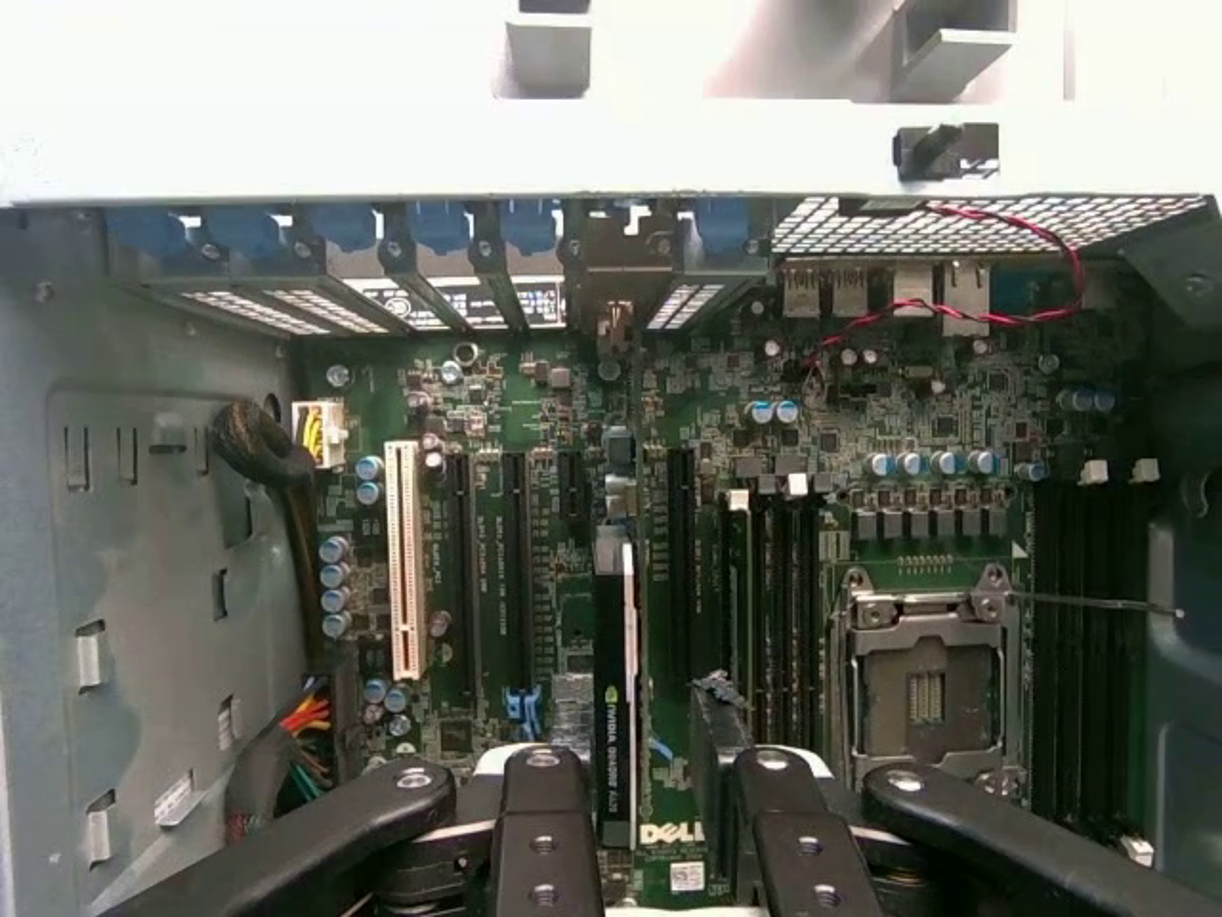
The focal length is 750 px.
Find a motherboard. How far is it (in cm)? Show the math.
Pixel: (757, 507)
Endpoints: (340, 643), (1056, 551)
Span in pixels = √((1056 − 340)² + (643 − 551)²) = 722 px
Physical span ≈ 27.8 cm
Distance from the camera = focal length × physical span / span in pixels = 750 × 27.8 / 722 = 28.9 cm
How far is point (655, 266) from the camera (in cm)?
16.8
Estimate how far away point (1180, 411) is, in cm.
27.6
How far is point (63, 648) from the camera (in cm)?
15.3
